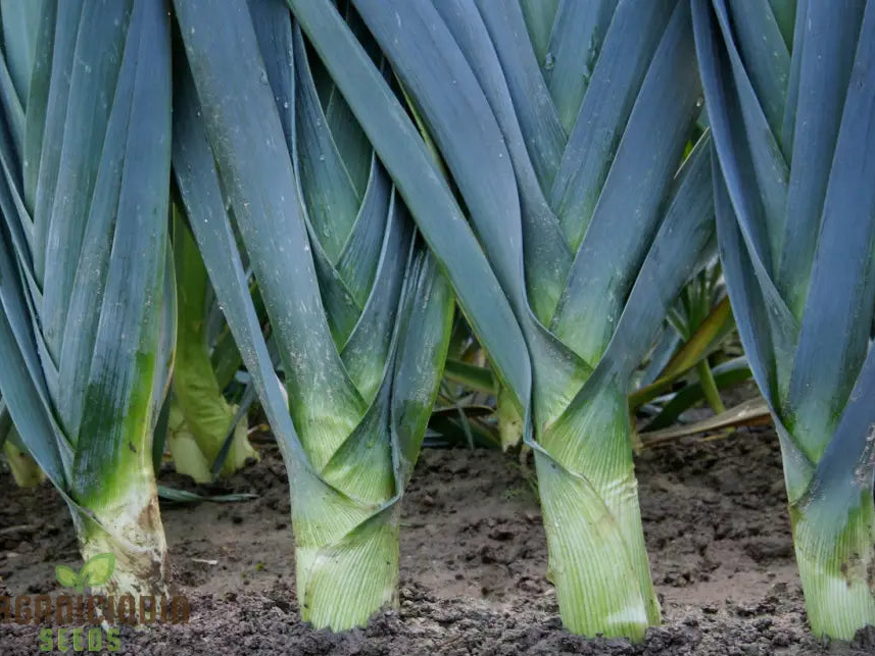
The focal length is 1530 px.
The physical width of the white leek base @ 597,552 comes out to 4.0 centimetres.
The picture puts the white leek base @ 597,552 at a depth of 61.4 centimetres.
